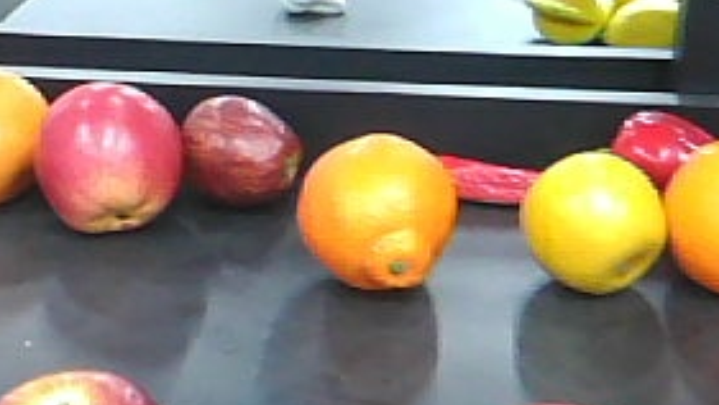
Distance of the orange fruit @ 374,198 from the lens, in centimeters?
About 72.4 centimeters from the camera.
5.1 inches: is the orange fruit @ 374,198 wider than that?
no
